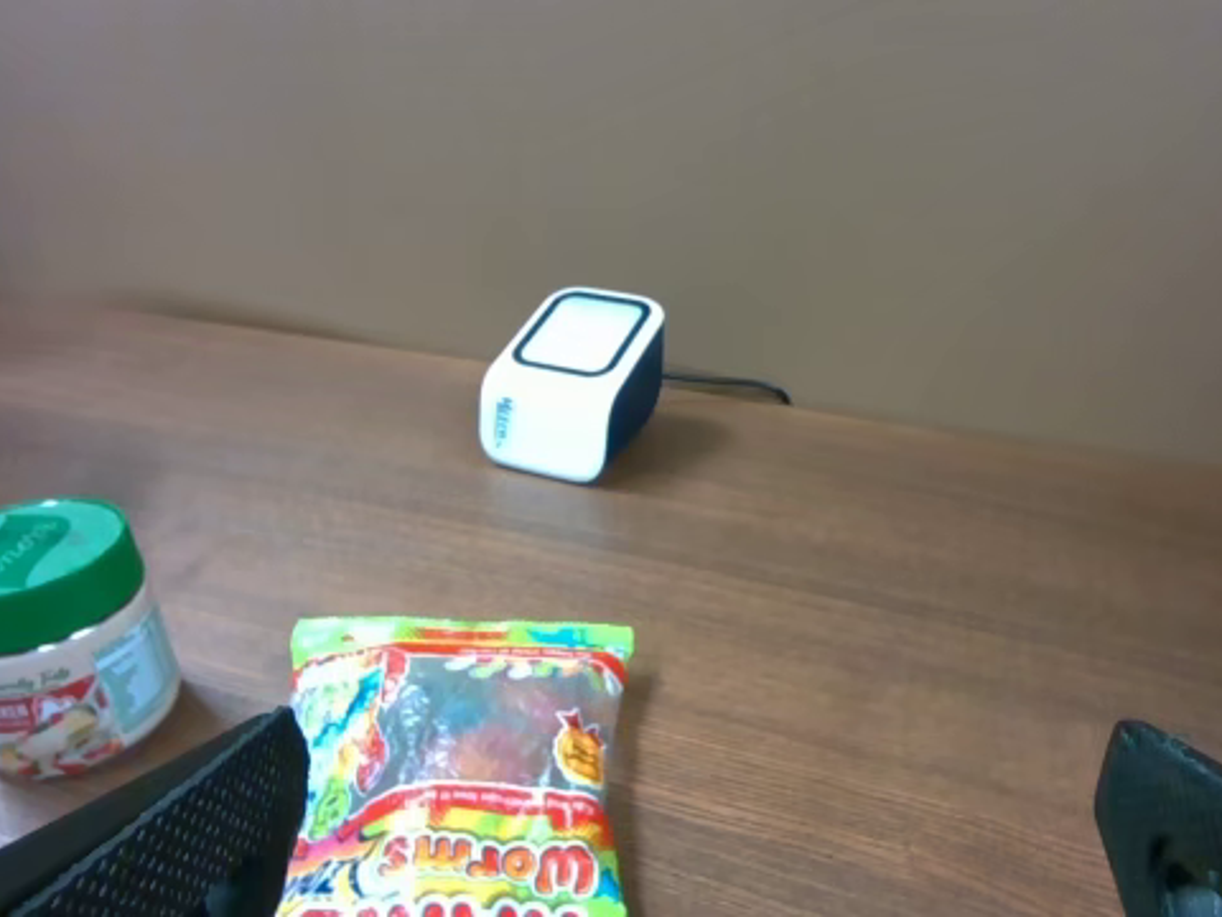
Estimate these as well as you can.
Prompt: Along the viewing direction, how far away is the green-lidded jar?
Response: ~274 mm

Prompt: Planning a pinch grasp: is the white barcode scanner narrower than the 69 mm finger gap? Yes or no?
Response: no

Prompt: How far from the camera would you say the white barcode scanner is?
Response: ~499 mm

